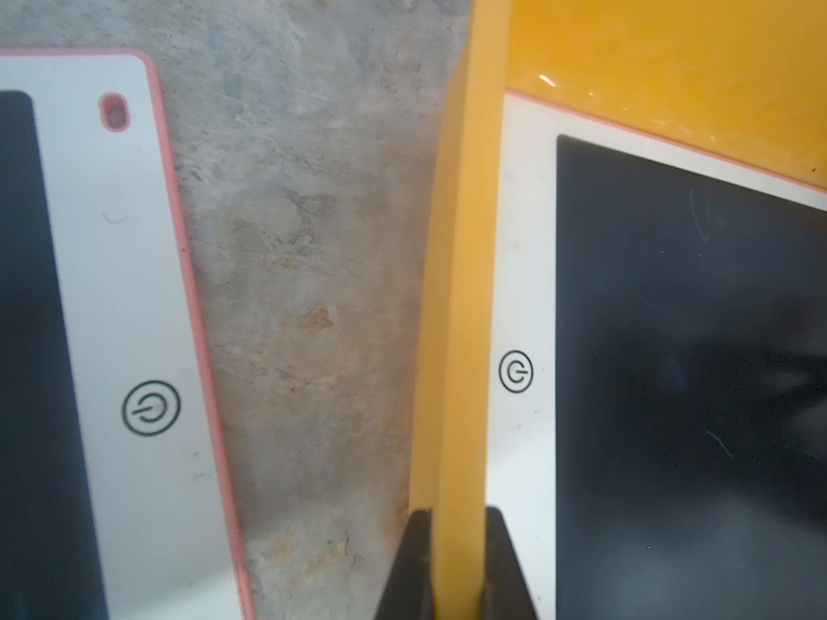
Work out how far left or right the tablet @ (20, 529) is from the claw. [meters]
left 0.099 m

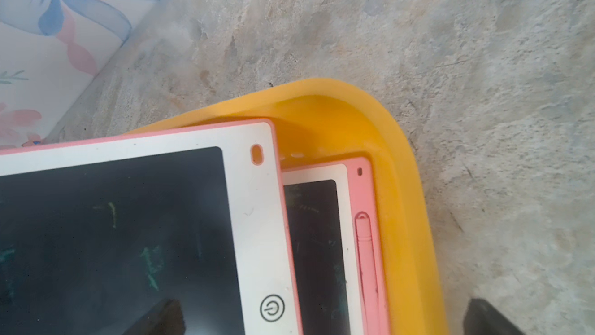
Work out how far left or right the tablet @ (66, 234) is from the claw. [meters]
left 0.125 m

